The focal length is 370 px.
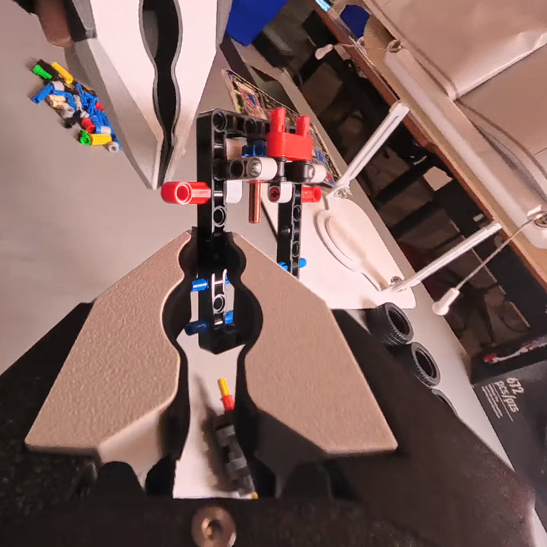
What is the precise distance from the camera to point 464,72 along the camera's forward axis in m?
0.316

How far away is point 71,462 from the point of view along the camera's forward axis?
57 millimetres

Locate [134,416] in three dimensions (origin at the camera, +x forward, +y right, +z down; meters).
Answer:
(0.065, -0.026, 0.026)

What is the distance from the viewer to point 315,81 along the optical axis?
3127mm

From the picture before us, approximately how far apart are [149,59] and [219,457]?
0.192m

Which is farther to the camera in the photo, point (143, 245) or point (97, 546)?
point (143, 245)

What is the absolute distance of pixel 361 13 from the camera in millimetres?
2165

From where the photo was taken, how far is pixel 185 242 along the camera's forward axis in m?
0.118

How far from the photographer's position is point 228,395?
0.207 meters

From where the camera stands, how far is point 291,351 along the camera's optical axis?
8.4 centimetres

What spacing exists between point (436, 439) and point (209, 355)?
17.6 cm

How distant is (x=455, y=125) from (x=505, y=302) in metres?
2.723

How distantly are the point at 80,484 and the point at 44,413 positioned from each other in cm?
1.6

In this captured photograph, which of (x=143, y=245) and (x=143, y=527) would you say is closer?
(x=143, y=527)

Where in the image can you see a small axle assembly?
(230, 436)

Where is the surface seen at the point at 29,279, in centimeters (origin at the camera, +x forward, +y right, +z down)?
(17.3, -12.6, 0.3)

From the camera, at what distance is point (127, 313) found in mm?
88
